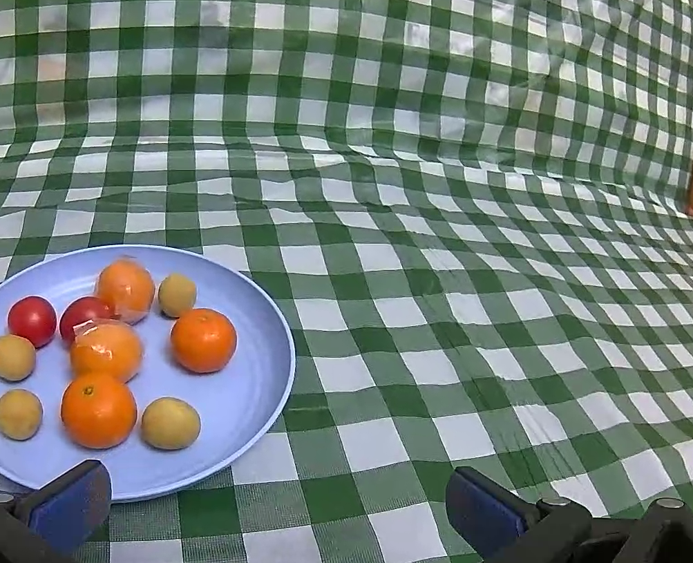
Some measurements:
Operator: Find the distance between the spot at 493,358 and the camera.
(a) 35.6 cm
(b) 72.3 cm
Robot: (a) 35.6 cm
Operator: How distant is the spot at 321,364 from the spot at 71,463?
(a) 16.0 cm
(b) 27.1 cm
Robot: (a) 16.0 cm
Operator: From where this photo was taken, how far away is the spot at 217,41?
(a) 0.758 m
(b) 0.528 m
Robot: (b) 0.528 m
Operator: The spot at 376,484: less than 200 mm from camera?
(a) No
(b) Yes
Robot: (a) No
